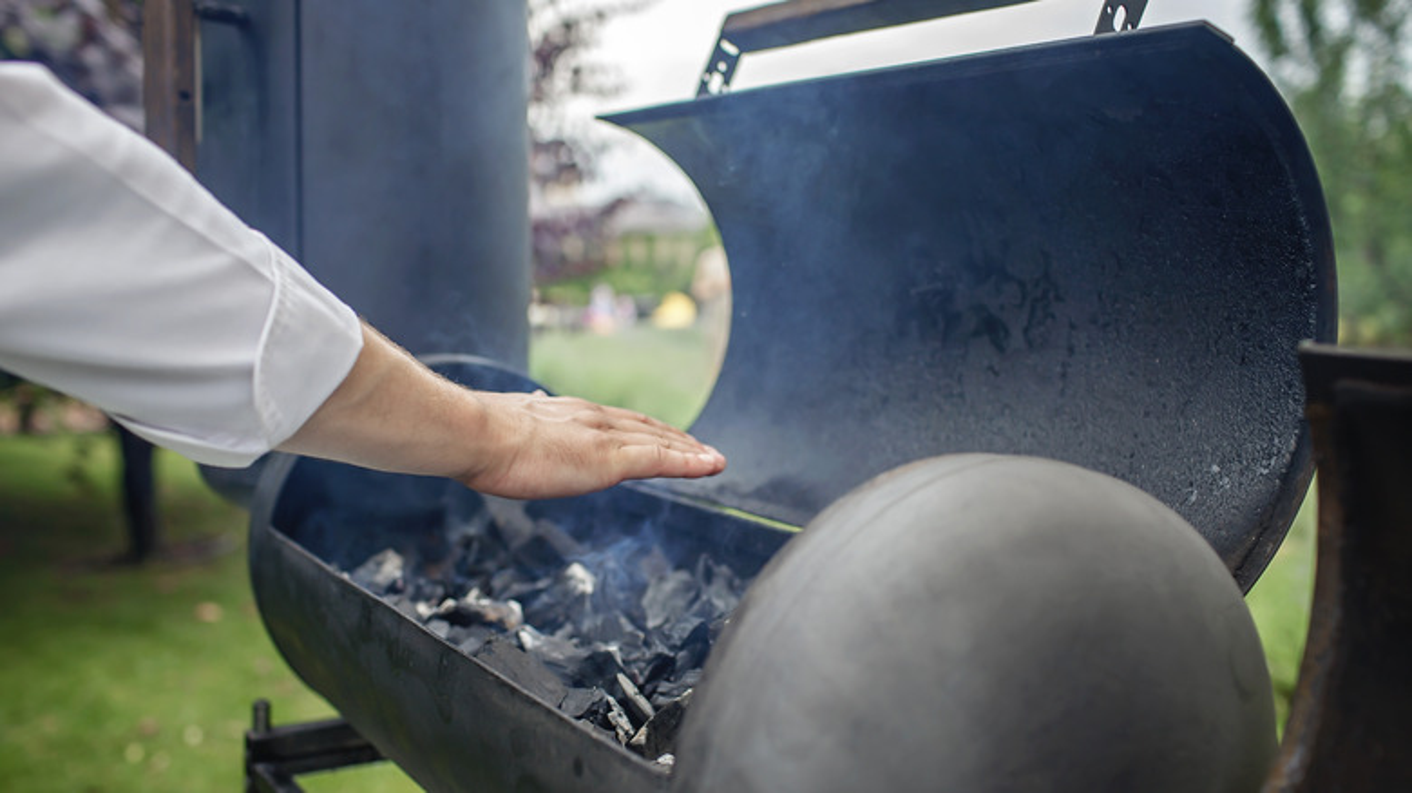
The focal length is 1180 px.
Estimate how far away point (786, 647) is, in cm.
59.5
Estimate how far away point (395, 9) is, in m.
1.402
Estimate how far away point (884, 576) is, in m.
0.602
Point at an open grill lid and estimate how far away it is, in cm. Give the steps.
Location: (1016, 274)
Edge pixels: (728, 252), (1331, 296)
Apparent span = √((1331 − 728)² + (296 − 252)²) = 605 px
True span ≈ 52.0 cm
Depth = focal length × true span / apparent span = 1180 × 52.0 / 605 = 101.4 cm
